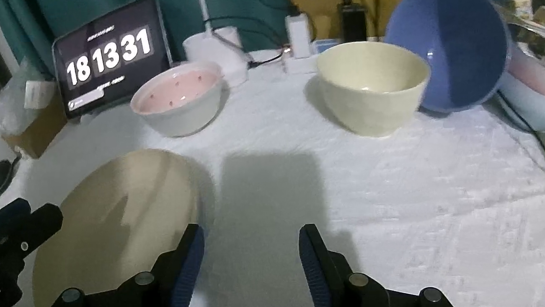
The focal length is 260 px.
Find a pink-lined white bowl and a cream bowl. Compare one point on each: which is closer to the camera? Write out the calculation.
Pink-lined white bowl: pixel (174, 96), depth: about 35.1 cm
Cream bowl: pixel (372, 85), depth: about 28.0 cm
Comparison: 28.0 < 35.1
Closer: cream bowl
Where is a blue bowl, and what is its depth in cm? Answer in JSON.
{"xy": [447, 21], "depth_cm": 23.0}
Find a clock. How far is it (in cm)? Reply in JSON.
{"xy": [104, 61], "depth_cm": 39.4}
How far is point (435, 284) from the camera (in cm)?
13.0
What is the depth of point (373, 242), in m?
0.169
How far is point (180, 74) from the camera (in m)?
0.343
